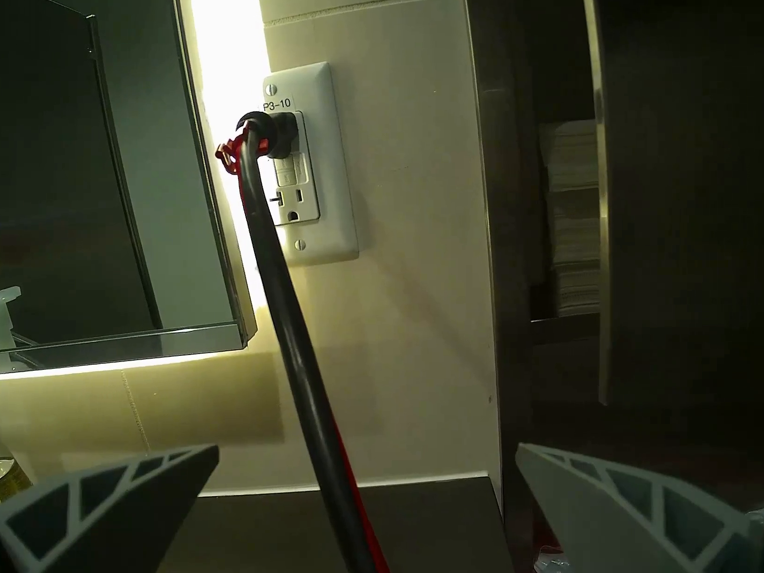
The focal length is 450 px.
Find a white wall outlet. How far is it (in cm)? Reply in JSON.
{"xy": [306, 187], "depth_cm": 28.1}
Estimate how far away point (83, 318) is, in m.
0.274
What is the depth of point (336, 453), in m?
0.134
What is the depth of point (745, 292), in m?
0.291
